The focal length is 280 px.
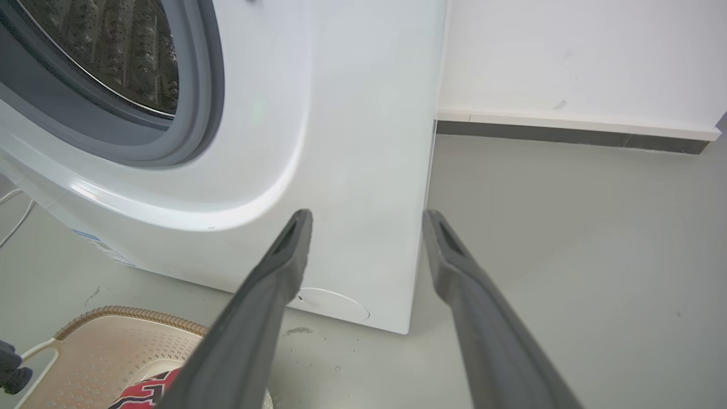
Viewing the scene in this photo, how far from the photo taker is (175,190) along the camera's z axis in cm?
31.6

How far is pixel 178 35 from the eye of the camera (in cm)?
17.0

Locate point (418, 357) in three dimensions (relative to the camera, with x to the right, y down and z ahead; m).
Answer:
(0.090, 0.244, 0.428)

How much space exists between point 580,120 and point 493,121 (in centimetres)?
20.2

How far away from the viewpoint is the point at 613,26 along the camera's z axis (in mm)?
537

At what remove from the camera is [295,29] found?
0.145 metres

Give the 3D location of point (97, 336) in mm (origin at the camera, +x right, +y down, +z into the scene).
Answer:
(-366, 190, 369)

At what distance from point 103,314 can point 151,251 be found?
108 mm

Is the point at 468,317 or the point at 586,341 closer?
the point at 468,317

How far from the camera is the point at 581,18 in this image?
0.544 meters

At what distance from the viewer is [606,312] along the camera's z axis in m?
0.440

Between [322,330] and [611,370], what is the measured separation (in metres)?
0.441

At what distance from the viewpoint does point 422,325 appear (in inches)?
18.14

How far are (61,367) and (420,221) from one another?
19.68 inches

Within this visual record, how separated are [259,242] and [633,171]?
0.840m

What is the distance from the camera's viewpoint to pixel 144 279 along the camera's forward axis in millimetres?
568

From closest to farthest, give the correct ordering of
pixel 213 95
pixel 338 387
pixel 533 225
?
pixel 213 95, pixel 338 387, pixel 533 225

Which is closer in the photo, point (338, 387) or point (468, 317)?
point (468, 317)

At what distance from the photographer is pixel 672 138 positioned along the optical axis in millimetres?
643

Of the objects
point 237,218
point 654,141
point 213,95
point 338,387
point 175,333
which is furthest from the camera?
point 654,141

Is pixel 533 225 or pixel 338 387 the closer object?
pixel 338 387

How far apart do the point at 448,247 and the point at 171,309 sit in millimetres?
606

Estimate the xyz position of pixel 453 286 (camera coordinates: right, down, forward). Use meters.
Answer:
(0.027, 0.025, 0.083)
